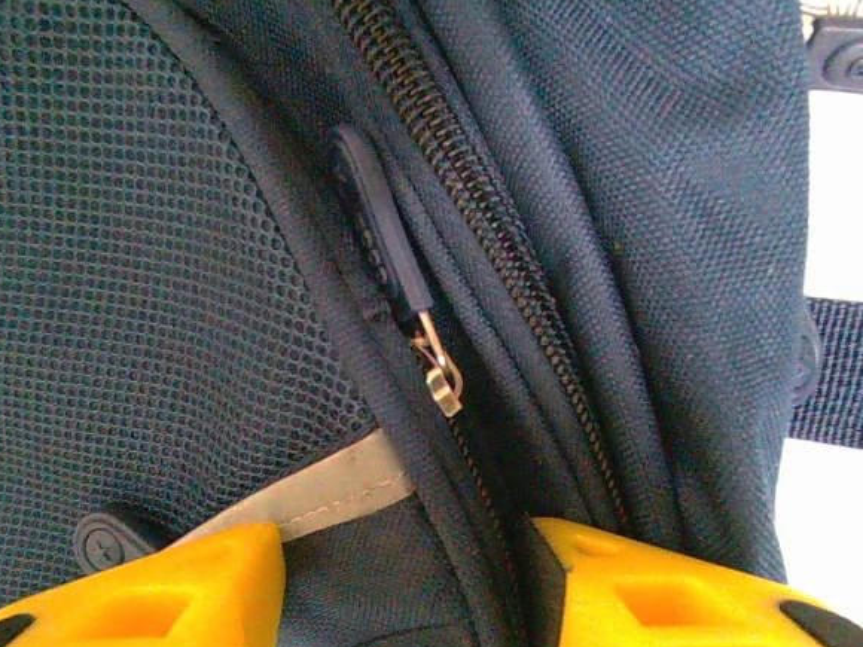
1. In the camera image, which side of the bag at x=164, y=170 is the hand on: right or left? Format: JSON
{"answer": "right"}
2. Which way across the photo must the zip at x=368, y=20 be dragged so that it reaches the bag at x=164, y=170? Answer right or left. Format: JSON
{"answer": "left"}
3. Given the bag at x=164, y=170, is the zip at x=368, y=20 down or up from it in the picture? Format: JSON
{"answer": "up"}
